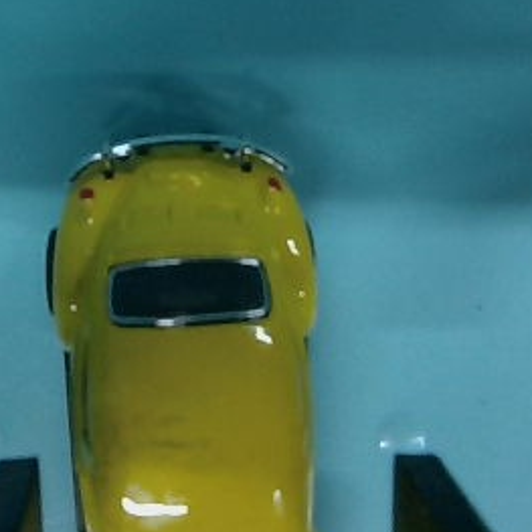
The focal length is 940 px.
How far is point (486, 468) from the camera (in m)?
0.192
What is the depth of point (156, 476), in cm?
15.0
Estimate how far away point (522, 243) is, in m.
0.186
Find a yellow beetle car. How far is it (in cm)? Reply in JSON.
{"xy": [179, 247], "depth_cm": 15.5}
